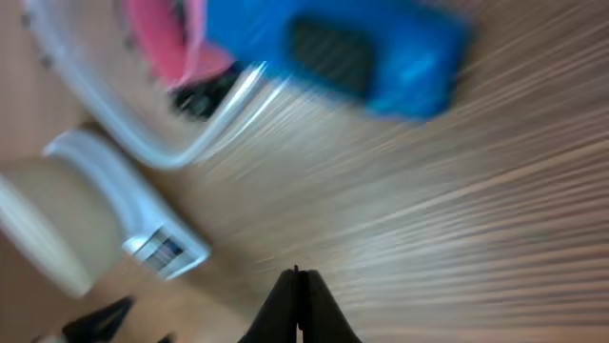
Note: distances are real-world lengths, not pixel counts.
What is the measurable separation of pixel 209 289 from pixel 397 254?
1.021 ft

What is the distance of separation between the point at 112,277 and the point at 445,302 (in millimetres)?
736

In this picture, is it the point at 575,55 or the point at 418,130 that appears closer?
the point at 575,55

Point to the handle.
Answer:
(370,52)

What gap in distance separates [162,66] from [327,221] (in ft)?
0.50

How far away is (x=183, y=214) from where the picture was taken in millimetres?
352

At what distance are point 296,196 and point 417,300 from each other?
120 millimetres

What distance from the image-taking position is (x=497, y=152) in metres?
0.15

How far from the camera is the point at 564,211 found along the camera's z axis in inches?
5.77

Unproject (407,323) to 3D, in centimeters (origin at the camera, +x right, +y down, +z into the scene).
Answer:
(8.7, 12.5, 25.1)

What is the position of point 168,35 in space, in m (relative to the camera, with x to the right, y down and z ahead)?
(-0.066, -0.067, 0.153)

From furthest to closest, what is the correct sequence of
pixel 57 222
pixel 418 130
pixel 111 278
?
pixel 111 278 > pixel 57 222 > pixel 418 130

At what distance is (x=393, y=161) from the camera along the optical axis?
0.590 ft

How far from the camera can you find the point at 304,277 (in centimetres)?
8.7

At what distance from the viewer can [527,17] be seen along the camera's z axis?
0.386ft

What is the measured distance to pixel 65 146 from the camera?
0.33 m

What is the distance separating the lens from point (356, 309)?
27.7cm

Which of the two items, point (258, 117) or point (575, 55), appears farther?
point (258, 117)
